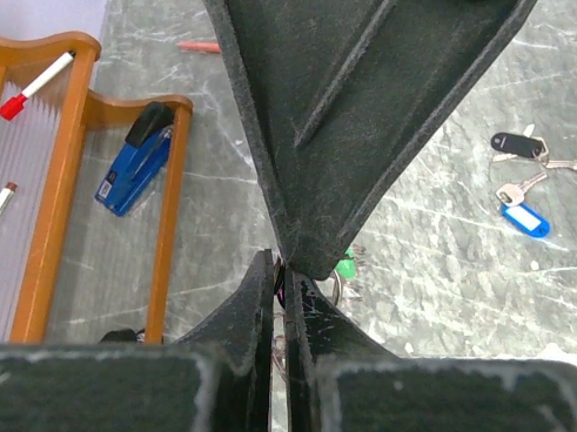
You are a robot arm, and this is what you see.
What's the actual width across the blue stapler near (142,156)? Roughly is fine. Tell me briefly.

The width of the blue stapler near (142,156) is 5 centimetres.

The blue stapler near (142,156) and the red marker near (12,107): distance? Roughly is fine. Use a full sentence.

Taking depth into account, the blue stapler near (142,156) and the red marker near (12,107) are 15 centimetres apart.

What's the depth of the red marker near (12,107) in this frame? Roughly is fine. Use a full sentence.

The camera sees the red marker near (12,107) at a depth of 49 centimetres.

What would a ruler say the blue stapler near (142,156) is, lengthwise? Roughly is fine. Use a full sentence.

The overall length of the blue stapler near (142,156) works out to 15 centimetres.

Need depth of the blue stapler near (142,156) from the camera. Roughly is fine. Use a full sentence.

The distance from the camera to the blue stapler near (142,156) is 58 centimetres.

